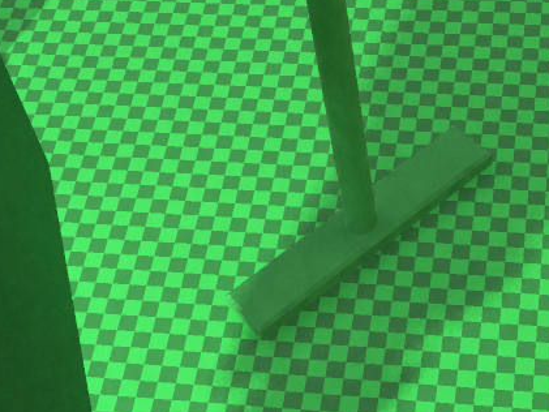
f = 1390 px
**The point at 181,183 is how far from the point at 258,283 in m?**
~0.09 metres

**How far from the camera would you say the point at 181,183 is in m?**
~0.77 metres

**What's the camera's distance to the point at 455,175 in m?**
~0.74 metres

**Judge whether the point at 149,261 lies more than 1.3 metres away from the camera. True or false?**
false

